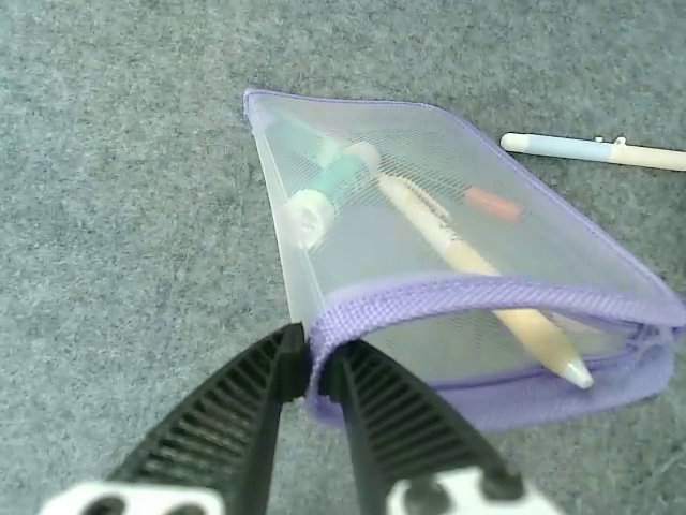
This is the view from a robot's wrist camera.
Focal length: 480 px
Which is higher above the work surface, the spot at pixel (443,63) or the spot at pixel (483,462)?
The spot at pixel (483,462).
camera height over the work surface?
0.291 m.
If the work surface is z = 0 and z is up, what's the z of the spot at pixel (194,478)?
0.207 m.
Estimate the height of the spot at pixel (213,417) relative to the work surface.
0.192 m.
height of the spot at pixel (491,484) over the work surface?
0.218 m.
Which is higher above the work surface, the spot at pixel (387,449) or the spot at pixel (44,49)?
The spot at pixel (387,449).
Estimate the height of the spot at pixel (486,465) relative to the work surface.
0.212 m.
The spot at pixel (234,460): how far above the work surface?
0.204 m.
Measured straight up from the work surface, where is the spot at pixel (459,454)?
0.209 m.
